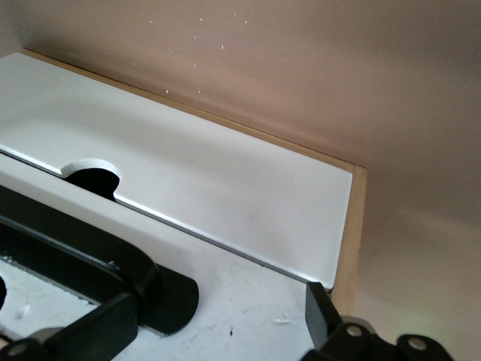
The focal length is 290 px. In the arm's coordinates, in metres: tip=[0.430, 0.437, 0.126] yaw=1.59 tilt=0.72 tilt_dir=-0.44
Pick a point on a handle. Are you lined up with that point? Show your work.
Handle: at (74, 247)
Going straight down, the gripper lands at: (280, 158)
Error right in the picture ≈ -0.060 m
Error up in the picture ≈ 0.044 m (measured in the arm's xy plane; from this camera angle, the point appears below the landing spot)
Picture right, in the arm's axes = (cos(yaw), sin(yaw)) = (cos(1.59), sin(1.59)) = (-0.019, 1.000)
Picture up, in the arm's axes = (-sin(yaw), cos(yaw)) = (-1.000, -0.019)
Move = error right * picture right + error up * picture up = -0.060 * (-0.019, 1.000) + 0.044 * (-1.000, -0.019) = (-0.043, -0.061) m
New position = tip + move = (0.430, 0.437) + (-0.043, -0.061) = (0.387, 0.376) m
Length of the move = sqrt((-0.043)^2 + (-0.061)^2) = 0.075 m
Lined up (within 0.02 m)? 0.075 >= 0.02, so no
